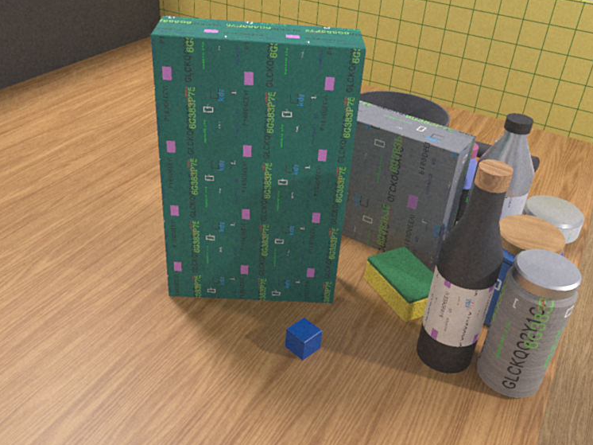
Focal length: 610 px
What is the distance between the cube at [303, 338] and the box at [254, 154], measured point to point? roughly 19.6cm
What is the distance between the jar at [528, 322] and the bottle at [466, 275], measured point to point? roughly 7.0cm
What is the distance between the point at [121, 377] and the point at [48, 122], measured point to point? roughly 61.8cm
